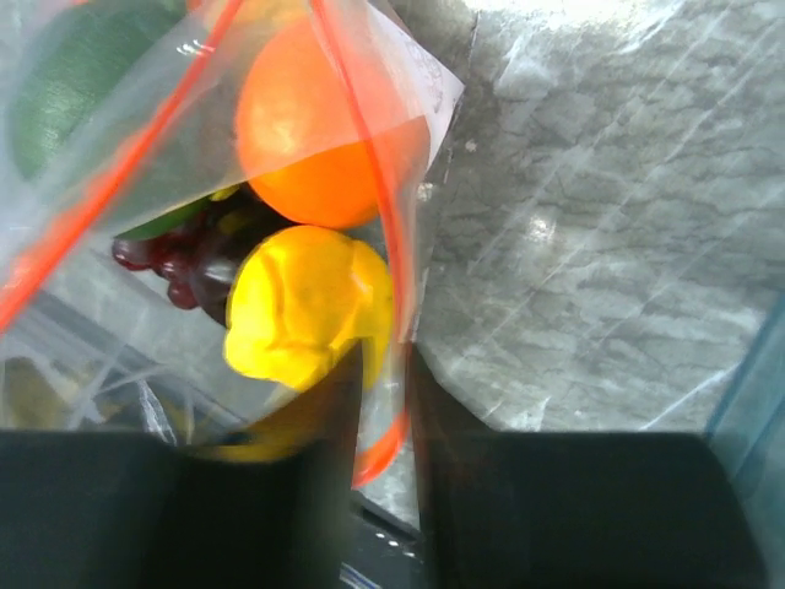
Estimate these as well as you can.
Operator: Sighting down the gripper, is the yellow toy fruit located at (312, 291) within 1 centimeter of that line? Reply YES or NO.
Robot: NO
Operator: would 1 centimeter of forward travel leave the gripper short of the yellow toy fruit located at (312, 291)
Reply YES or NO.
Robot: YES
